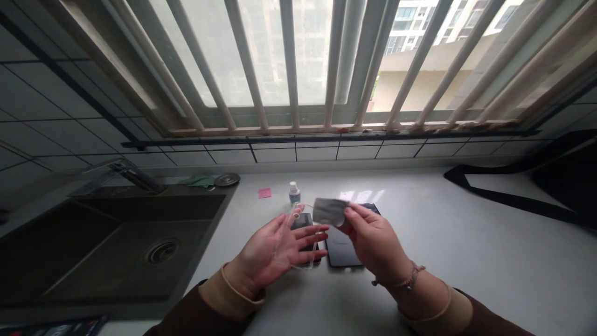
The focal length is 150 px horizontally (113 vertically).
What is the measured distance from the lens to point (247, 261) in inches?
8.72

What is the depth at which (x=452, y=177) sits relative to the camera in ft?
1.727

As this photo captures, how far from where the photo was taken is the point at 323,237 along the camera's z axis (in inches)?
11.60

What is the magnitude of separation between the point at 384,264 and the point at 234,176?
0.523 meters

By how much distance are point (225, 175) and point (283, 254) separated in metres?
0.417

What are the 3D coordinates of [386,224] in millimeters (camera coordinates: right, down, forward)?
(139, 123, 250)

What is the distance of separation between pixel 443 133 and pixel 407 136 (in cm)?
11.4

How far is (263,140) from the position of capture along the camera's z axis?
1.610ft

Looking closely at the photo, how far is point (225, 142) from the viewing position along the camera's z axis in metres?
0.486

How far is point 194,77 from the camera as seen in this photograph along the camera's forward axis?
442.8 centimetres

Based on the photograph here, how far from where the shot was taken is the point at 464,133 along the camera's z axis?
0.493 meters

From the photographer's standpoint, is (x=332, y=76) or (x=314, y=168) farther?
(x=314, y=168)

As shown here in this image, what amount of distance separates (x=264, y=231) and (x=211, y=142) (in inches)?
16.28

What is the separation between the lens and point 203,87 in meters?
5.512

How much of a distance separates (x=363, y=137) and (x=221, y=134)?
0.459 m

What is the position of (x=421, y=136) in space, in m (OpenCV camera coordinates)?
(0.397, -0.145, 0.501)

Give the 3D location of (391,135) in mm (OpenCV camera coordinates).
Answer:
(291, -147, 492)

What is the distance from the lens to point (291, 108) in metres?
0.423

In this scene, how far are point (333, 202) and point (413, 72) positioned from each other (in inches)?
18.22
